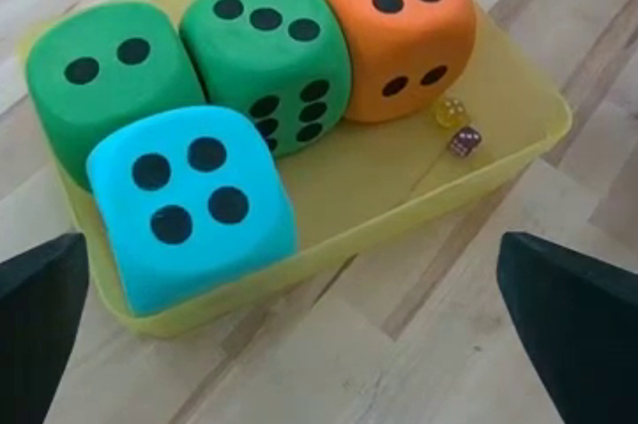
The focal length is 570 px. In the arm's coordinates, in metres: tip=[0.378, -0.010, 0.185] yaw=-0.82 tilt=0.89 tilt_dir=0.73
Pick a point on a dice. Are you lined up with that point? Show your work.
Dice: at (191, 198)
Spot straight below the gripper: (258, 402)
Offset right in the picture: about -0.030 m
Offset up in the picture: about 0.068 m
Picture right, in the arm's axes = (cos(yaw), sin(yaw)) = (cos(-0.82), sin(-0.82)) = (0.682, -0.731)
Picture up, in the arm's axes = (-sin(yaw), cos(yaw)) = (0.731, 0.682)
Move = offset right * picture right + offset up * picture up = -0.030 * (0.682, -0.731) + 0.068 * (0.731, 0.682) = (0.029, 0.068) m
Goal = tip + move = (0.378, -0.010) + (0.029, 0.068) = (0.407, 0.058) m
Distance to move = sqrt(0.029^2 + 0.068^2) = 0.074 m
Lined up (within 0.02 m)? 0.074 >= 0.02, so no
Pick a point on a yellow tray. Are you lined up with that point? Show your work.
Yellow tray: at (375, 181)
Spot straight below the gripper: (258, 402)
Offset right in the picture: about 0.072 m
Offset up in the picture: about 0.123 m
Picture right, in the arm's axes = (cos(yaw), sin(yaw)) = (cos(-0.82), sin(-0.82)) = (0.682, -0.731)
Picture up, in the arm's axes = (-sin(yaw), cos(yaw)) = (0.731, 0.682)
Move = offset right * picture right + offset up * picture up = 0.072 * (0.682, -0.731) + 0.123 * (0.731, 0.682) = (0.139, 0.031) m
Goal = tip + move = (0.378, -0.010) + (0.139, 0.031) = (0.517, 0.021) m
Distance to move = sqrt(0.139^2 + 0.031^2) = 0.142 m
Lined up (within 0.02 m)? 0.142 >= 0.02, so no
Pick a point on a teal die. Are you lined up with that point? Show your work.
Teal die: at (262, 34)
Spot straight below the gripper: (258, 402)
Offset right in the picture: about 0.001 m
Offset up in the picture: about 0.166 m
Picture right, in the arm's axes = (cos(yaw), sin(yaw)) = (cos(-0.82), sin(-0.82)) = (0.682, -0.731)
Picture up, in the arm's axes = (-sin(yaw), cos(yaw)) = (0.731, 0.682)
Move = offset right * picture right + offset up * picture up = 0.001 * (0.682, -0.731) + 0.166 * (0.731, 0.682) = (0.122, 0.112) m
Goal = tip + move = (0.378, -0.010) + (0.122, 0.112) = (0.500, 0.102) m
Distance to move = sqrt(0.122^2 + 0.112^2) = 0.166 m
Lined up (within 0.02 m)? 0.166 >= 0.02, so no
